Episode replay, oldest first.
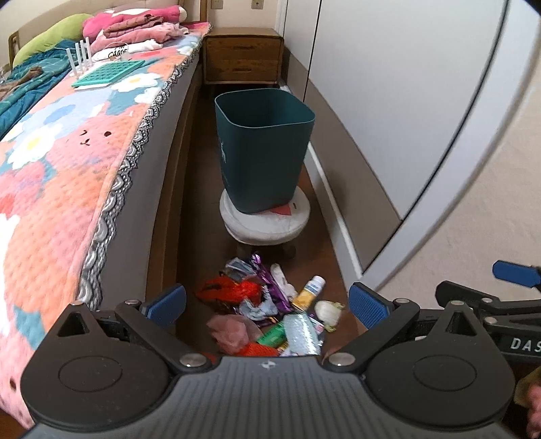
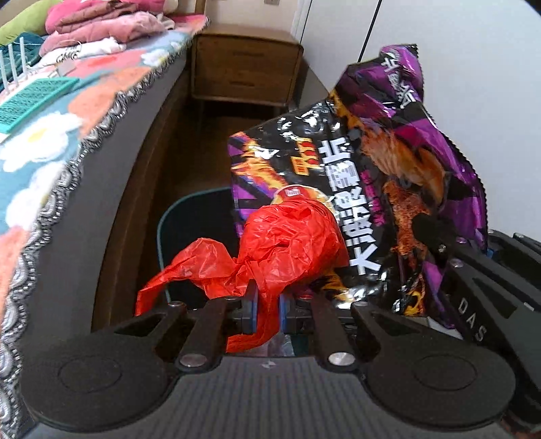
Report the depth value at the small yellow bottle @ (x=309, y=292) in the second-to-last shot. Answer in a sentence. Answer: I'd estimate 0.723m.
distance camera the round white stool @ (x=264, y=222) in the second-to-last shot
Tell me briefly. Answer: 0.714m, roughly.
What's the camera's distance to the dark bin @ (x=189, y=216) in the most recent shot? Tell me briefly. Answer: 0.297m.
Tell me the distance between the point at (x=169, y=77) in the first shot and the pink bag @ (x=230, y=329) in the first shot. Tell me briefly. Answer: Just about 0.771m.
